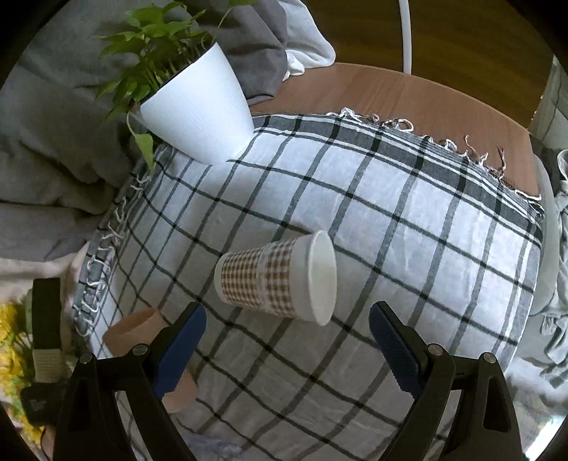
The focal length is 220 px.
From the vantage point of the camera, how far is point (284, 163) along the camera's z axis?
0.850 feet

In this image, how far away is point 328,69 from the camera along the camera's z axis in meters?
0.316

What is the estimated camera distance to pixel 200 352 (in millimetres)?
219

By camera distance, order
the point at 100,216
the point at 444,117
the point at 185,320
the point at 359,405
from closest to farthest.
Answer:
the point at 185,320
the point at 359,405
the point at 444,117
the point at 100,216

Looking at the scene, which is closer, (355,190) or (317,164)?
(355,190)

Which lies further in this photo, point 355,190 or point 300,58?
point 300,58

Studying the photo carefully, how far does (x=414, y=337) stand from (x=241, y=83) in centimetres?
41.8

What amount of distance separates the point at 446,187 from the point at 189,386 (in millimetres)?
366

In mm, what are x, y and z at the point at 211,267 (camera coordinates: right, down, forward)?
(-90, 28, 247)

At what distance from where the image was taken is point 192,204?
29.1 cm

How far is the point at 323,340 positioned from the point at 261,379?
7.8cm

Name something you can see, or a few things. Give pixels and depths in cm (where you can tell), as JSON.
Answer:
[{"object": "toppled checked cup", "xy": [277, 280], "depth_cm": 15.0}, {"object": "pink cup", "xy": [131, 328]}, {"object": "plaid cloth", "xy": [408, 220], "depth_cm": 19.2}, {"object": "white plant pot", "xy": [197, 117], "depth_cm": 20.7}]

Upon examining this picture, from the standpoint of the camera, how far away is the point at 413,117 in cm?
22.9

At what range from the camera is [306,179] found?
0.795 feet

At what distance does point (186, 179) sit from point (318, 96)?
0.254 metres

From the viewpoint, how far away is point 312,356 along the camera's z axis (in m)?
0.184

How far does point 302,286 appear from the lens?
14.0 cm

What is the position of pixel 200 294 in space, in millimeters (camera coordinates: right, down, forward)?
(-104, 60, 242)
